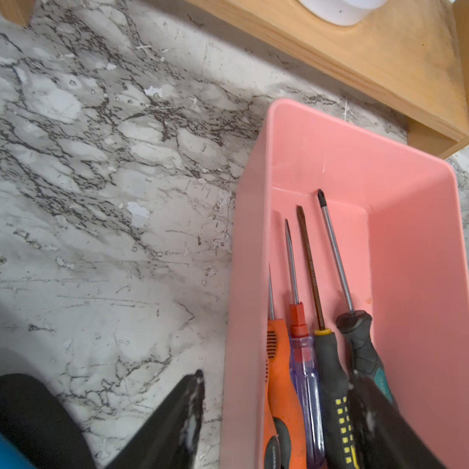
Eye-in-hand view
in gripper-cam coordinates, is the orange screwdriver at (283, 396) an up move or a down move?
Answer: Down
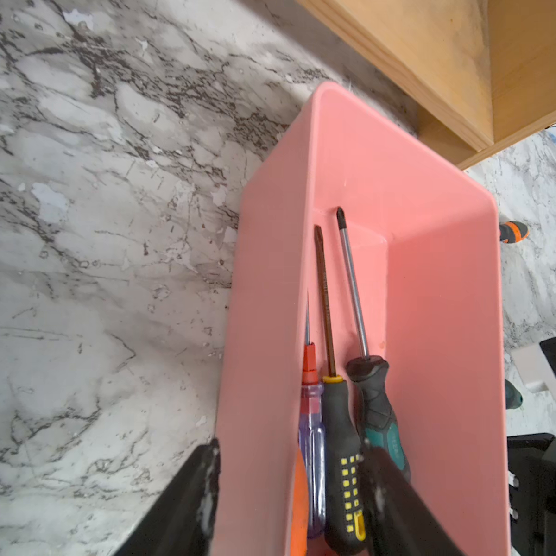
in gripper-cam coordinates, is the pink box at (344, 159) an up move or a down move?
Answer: Up
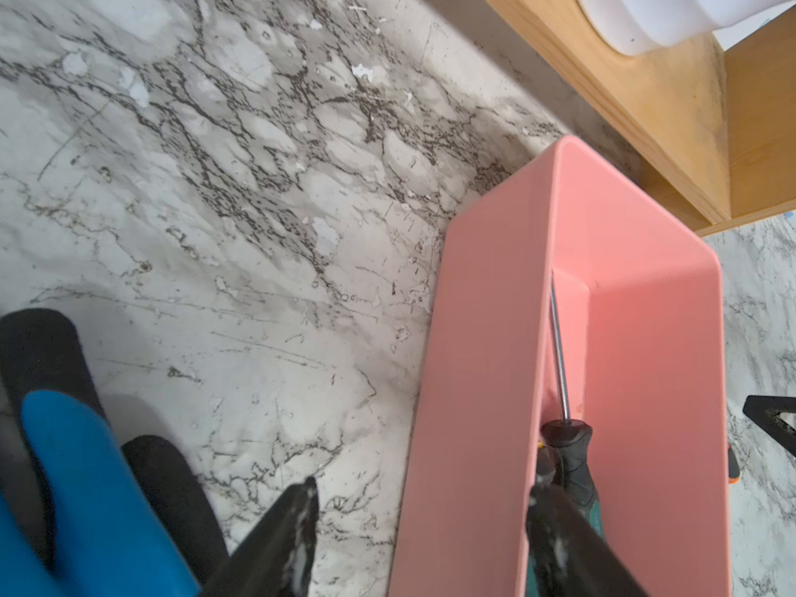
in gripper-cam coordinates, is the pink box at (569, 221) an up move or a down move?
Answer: Up
